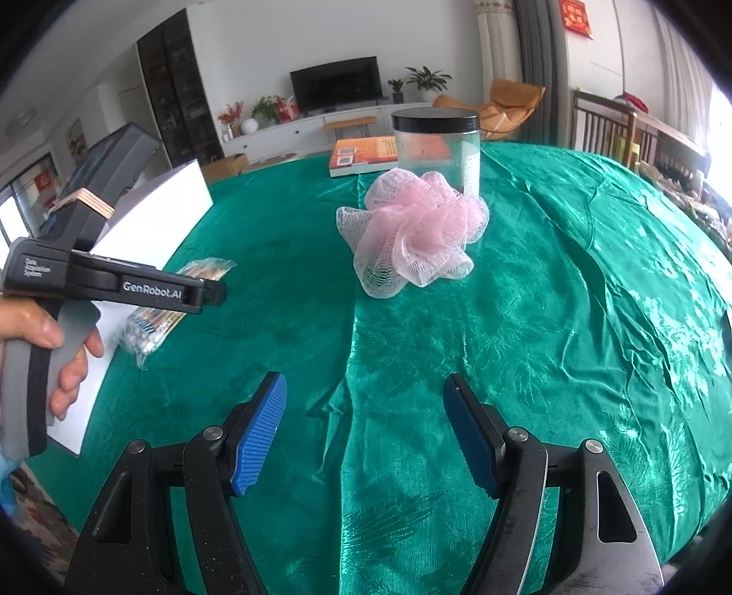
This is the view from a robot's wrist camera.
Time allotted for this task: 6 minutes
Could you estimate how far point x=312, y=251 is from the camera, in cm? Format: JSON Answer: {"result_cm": 27.6}
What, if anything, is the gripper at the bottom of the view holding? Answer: The gripper is not holding anything, as its jaws are apart and empty.
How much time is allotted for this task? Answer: The time allotted for this task is 6 minutes.
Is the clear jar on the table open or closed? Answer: The clear jar is closed with its lid on.
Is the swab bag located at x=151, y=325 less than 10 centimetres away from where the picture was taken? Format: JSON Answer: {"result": false}
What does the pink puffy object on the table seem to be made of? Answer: Soft mesh netting
